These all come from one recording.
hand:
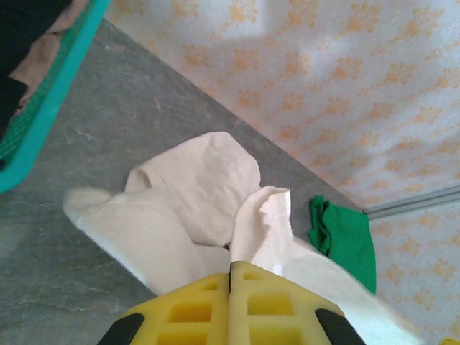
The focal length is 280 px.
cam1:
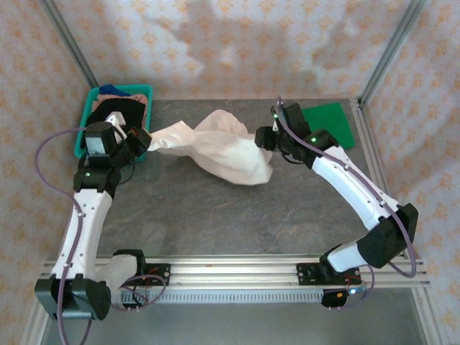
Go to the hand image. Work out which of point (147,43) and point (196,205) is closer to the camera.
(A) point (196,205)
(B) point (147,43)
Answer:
A
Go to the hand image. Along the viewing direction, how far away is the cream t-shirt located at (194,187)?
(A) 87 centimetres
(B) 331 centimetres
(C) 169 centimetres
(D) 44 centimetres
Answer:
D
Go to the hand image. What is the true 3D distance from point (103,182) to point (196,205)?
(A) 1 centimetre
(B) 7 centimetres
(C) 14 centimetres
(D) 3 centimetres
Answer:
C
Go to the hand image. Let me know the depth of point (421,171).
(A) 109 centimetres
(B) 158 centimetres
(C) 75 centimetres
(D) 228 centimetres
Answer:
C
